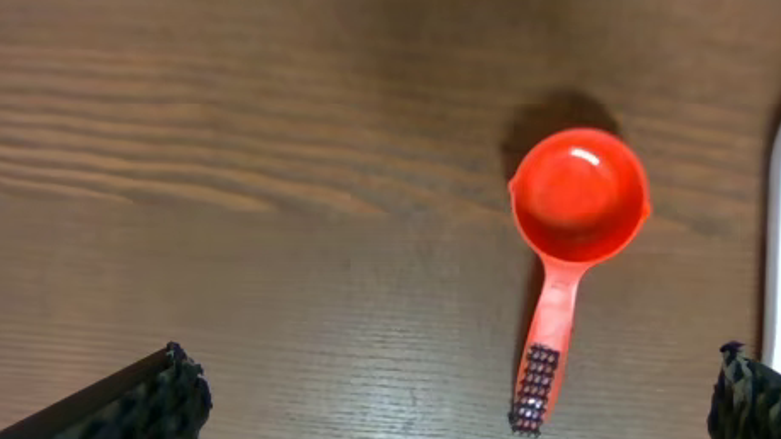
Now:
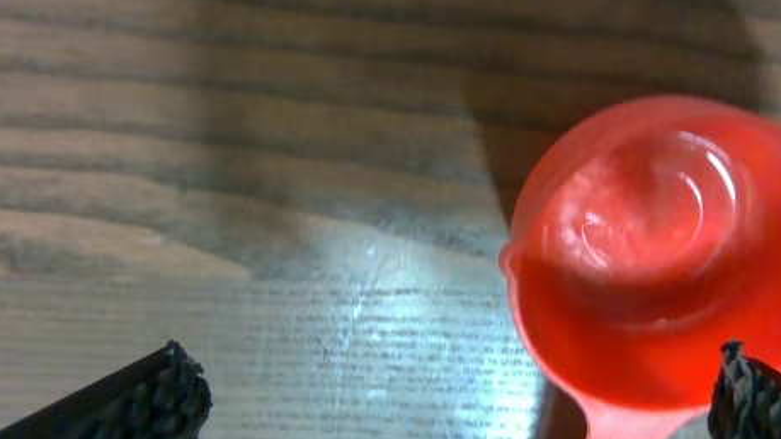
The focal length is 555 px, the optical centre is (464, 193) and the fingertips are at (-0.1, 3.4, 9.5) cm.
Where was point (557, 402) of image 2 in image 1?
[533, 271]
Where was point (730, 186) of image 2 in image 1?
[605, 174]
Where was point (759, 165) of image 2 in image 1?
[613, 162]
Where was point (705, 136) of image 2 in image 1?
[591, 151]
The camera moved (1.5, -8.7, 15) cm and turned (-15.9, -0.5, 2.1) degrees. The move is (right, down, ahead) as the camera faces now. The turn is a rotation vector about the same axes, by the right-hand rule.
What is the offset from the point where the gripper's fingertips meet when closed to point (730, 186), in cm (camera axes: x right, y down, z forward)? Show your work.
Match in image 1: (605, 174)
Lens distortion: small
With the camera's turn undone = (605, 174) rotated by (15.9, 0.5, -2.1) degrees = (614, 8)
Disparity in y = 8 - 186 = -178 px
Pixels from centre = 8 - 193 = -185 px
Depth = (focal length * move down - pixels from centre * move ahead) / disparity = (555 * (-8.7) - (-185) * 15) / (-178) = (-4828.5 - (-2775)) / (-178) = -2053.5 / (-178) = 11.5 cm
Right of the camera = (x - centre x) * depth / focal length = (730 - 464) * 11.5 / 555 = 5.5 cm
Down from the camera = (y - centre y) * depth / focal length = (186 - 193) * 11.5 / 555 = -0.1 cm
Offset = (right, down, depth) - fingertips = (5.5, -0.1, 11.5) - (-0.1, 3.4, 9.5) = (5.6, -3.5, 2.0) cm
Between the fingers? no
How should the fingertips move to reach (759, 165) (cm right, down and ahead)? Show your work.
Match in image 1: (613, 162)
Lens distortion: small
With the camera's turn undone = (613, 162) rotated by (15.9, 0.5, -2.1) degrees = (623, -5)
Disparity in y = -5 - 165 = -170 px
Pixels from centre = -5 - 193 = -198 px
Depth = (focal length * move down - pixels from centre * move ahead) / disparity = (555 * (-8.7) - (-198) * 15) / (-170) = (-4828.5 - (-2970)) / (-170) = -1858.5 / (-170) = 10.9 cm
Right of the camera = (x - centre x) * depth / focal length = (759 - 464) * 10.9 / 555 = 5.8 cm
Down from the camera = (y - centre y) * depth / focal length = (165 - 193) * 10.9 / 555 = -0.5 cm
Offset = (right, down, depth) - fingertips = (5.8, -0.5, 10.9) - (-0.1, 3.4, 9.5) = (5.9, -3.9, 1.4) cm
Between the fingers? no
